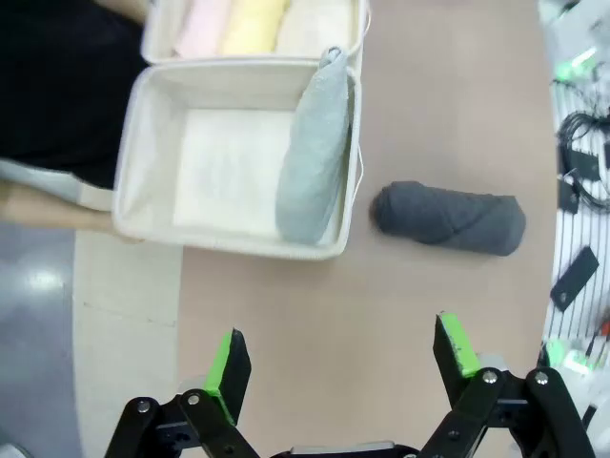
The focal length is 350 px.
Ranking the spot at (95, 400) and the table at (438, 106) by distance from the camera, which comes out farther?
the spot at (95, 400)

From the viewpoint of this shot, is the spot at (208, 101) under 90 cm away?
yes

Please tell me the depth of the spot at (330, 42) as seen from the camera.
48.8 cm

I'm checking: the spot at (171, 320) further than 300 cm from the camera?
no

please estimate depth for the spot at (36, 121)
36.8 cm

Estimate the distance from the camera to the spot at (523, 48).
46.0 cm

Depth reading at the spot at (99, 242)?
148.6 cm

